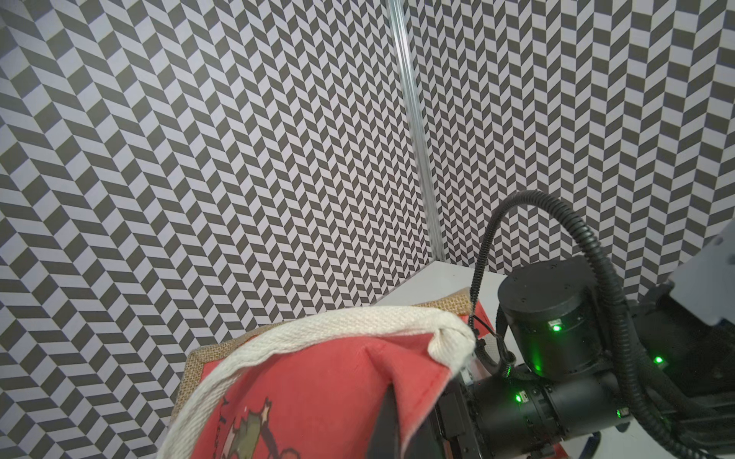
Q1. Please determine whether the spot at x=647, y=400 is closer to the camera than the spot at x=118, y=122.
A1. Yep.

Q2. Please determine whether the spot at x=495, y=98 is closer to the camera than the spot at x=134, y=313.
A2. Nope.

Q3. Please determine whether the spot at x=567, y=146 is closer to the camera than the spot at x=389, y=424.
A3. Nope.

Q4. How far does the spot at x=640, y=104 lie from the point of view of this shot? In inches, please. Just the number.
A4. 18

